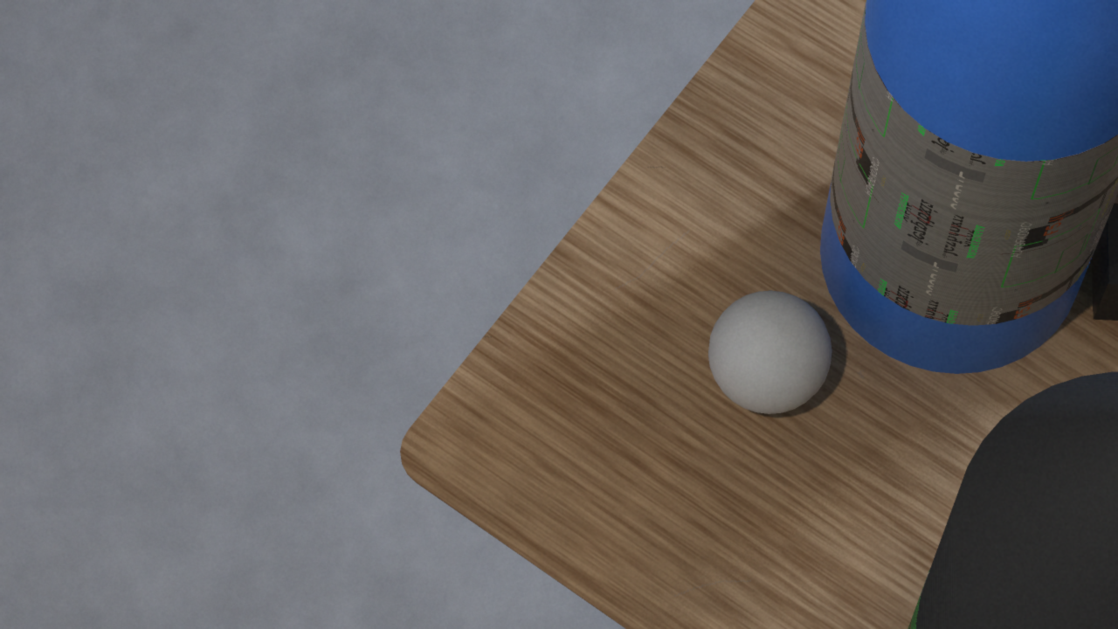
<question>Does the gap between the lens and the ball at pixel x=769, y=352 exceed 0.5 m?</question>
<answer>Yes.</answer>
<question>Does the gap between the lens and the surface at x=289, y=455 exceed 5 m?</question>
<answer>No.</answer>
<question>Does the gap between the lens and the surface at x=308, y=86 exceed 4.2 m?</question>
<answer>No.</answer>
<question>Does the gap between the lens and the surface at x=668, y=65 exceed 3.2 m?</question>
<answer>No.</answer>
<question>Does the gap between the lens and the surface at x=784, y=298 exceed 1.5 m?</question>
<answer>No.</answer>
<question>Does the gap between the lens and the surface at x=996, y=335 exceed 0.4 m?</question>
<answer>Yes.</answer>
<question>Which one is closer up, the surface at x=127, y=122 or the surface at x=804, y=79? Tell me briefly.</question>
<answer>Looks like the surface at x=804, y=79.</answer>
